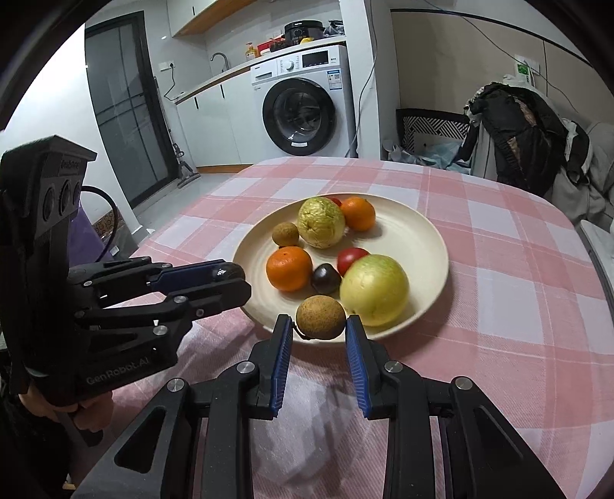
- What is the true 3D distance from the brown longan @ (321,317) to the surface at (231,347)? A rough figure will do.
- 10 centimeters
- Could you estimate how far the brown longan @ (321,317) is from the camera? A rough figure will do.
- 11 centimeters
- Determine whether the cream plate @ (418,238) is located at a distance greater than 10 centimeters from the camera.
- Yes
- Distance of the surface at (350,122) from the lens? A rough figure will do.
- 102 centimeters
